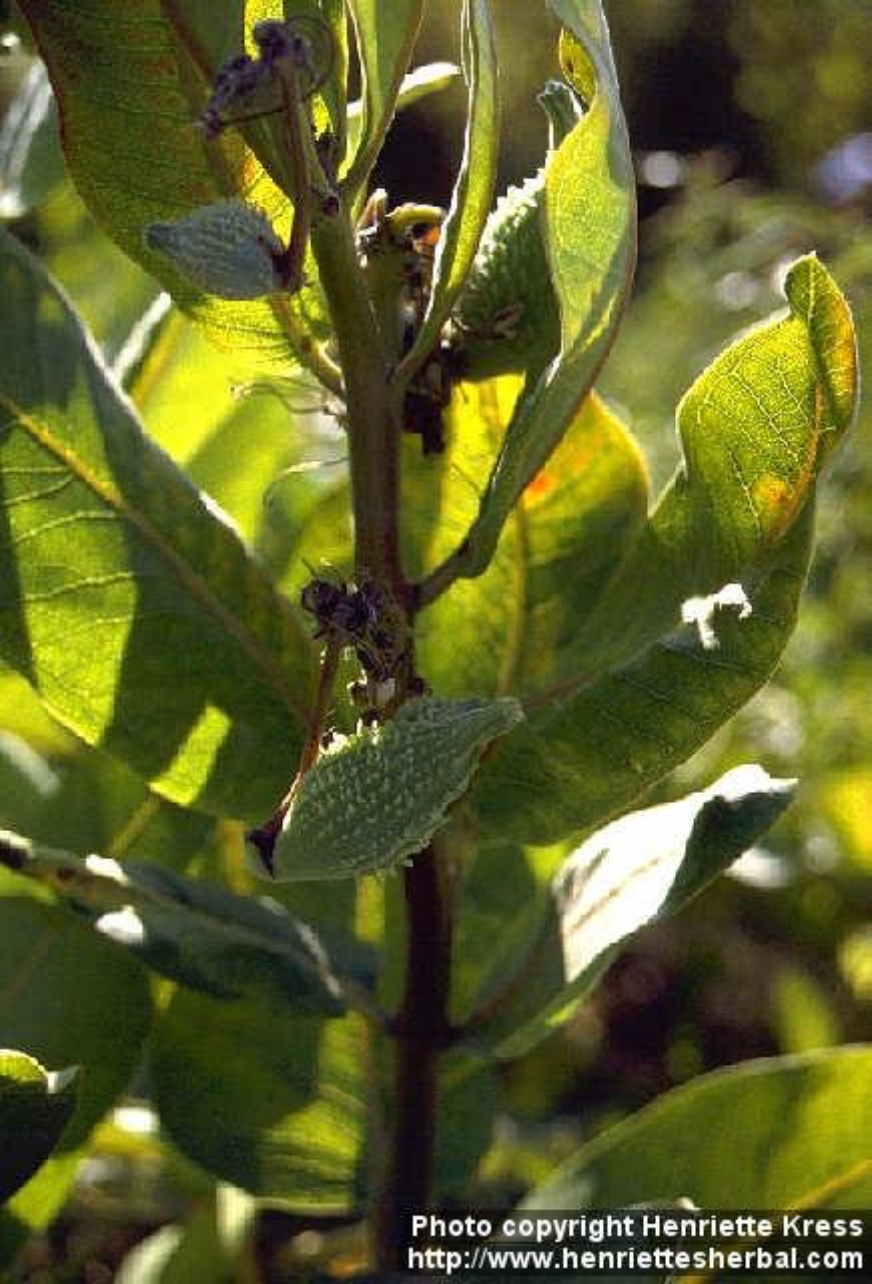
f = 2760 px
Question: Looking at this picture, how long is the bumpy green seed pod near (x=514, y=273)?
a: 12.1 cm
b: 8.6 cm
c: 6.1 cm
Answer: b

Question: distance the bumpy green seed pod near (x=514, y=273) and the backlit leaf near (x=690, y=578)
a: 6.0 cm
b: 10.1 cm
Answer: b

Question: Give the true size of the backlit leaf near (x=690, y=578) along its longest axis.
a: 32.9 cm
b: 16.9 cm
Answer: b

